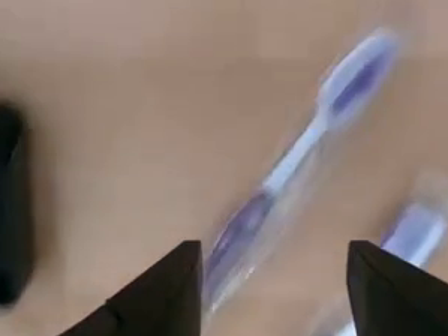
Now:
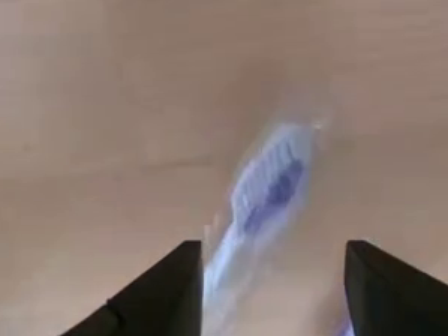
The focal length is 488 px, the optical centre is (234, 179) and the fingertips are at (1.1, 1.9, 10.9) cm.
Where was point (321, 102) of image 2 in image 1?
[408, 22]
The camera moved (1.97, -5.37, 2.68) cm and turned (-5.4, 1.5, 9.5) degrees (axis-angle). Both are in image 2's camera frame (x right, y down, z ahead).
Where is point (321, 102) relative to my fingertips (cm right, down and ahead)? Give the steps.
In image 1: (408, 22)
Lens distortion: small
Without the rotation = (408, 22) rotated by (5.4, -1.5, -9.5) degrees = (367, -56)
Disparity in y = -56 − 102 = -158 px
Pixels from centre = -56 − 179 = -235 px
Depth = (focal length × move down − pixels from centre × move ahead) / disparity = (488 × (-5.37) − (-235) × 2.68) / (-158) = (-2620.56 − (-629.8)) / (-158) = -1990.76 / (-158) = 12.6 cm
Right of the camera = (x − centre x) × depth / focal length = (321 − 234) × 12.6 / 488 = 2.2 cm
Down from the camera = (y − centre y) × depth / focal length = (102 − 179) × 12.6 / 488 = -2.0 cm
Offset = (right, down, depth) − fingertips = (2.2, -2.0, 12.6) − (1.1, 1.9, 10.9) = (1.1, -3.9, 1.7) cm
Would closing now pinch that exact spot? no
